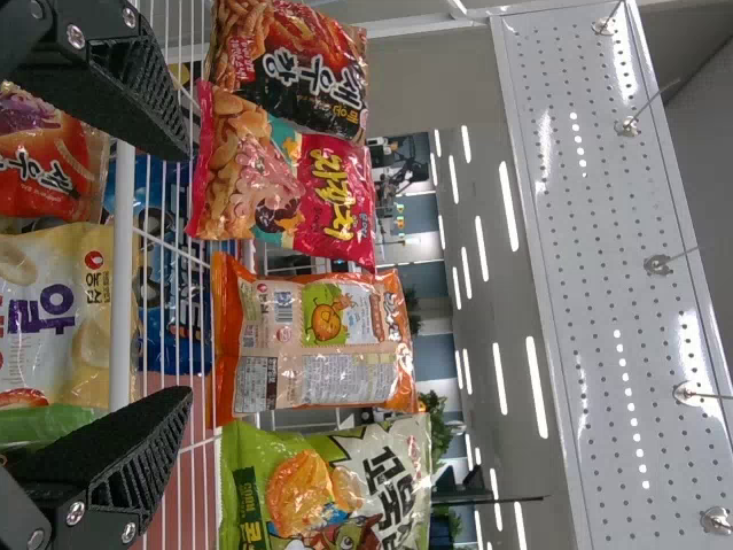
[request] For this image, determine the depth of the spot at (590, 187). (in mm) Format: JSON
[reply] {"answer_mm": 535}
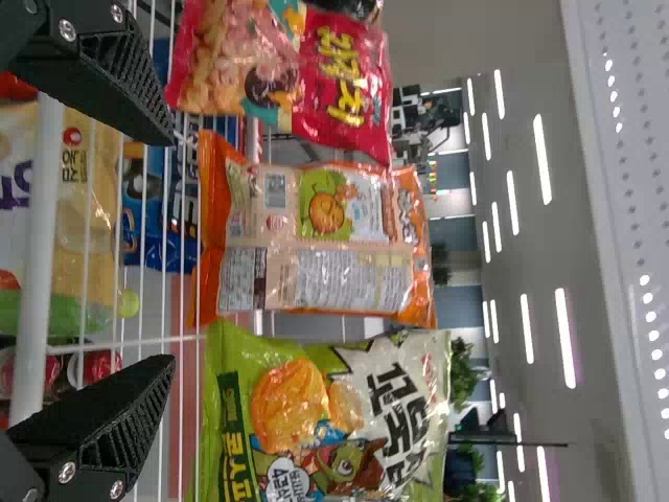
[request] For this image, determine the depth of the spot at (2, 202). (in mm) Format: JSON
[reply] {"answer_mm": 328}
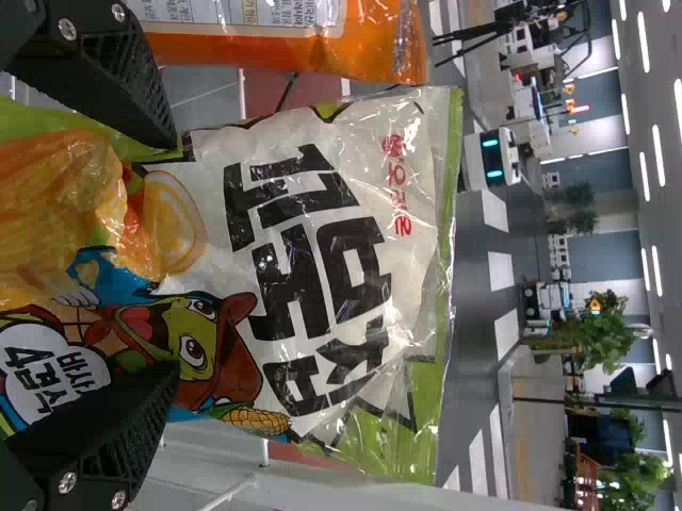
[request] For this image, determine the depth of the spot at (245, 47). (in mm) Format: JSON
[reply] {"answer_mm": 178}
